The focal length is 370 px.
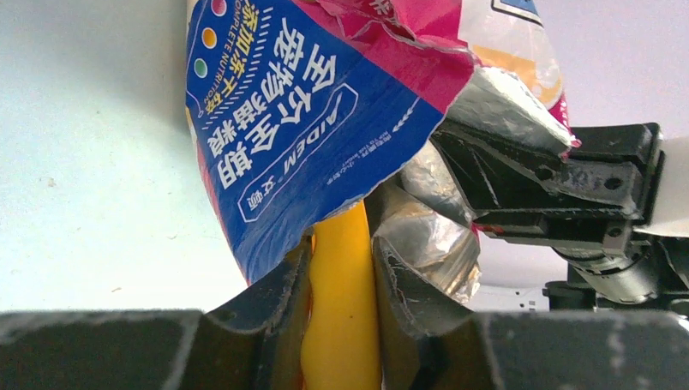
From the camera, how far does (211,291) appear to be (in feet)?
1.046

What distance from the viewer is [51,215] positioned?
0.185 meters

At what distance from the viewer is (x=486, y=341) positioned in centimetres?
3.4

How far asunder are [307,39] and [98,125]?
136mm

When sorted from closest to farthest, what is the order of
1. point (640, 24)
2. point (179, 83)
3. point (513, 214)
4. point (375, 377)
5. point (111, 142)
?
point (375, 377)
point (111, 142)
point (513, 214)
point (179, 83)
point (640, 24)

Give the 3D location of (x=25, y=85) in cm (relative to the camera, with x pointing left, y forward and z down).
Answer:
(14.6, 17.0, -5.0)

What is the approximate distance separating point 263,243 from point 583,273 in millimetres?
243

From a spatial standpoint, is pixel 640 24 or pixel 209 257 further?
pixel 640 24

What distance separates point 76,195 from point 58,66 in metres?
0.065

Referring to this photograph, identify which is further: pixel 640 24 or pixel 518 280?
pixel 518 280

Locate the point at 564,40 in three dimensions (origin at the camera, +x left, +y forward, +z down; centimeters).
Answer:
(-37.7, 62.0, -26.4)

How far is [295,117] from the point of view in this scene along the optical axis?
0.511 feet

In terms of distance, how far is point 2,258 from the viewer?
16.6 cm

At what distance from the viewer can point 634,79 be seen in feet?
2.033

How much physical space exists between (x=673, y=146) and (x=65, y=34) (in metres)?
0.327

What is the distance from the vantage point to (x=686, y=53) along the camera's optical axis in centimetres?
58.3

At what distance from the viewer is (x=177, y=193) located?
0.271 metres

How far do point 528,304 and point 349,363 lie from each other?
0.521 m

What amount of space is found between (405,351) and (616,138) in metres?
0.204

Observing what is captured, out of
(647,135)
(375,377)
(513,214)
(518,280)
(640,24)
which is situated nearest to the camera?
(375,377)

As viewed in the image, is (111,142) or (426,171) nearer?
(111,142)

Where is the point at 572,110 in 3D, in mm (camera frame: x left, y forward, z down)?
(-421, 667, -156)

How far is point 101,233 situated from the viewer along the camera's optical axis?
21.3 cm
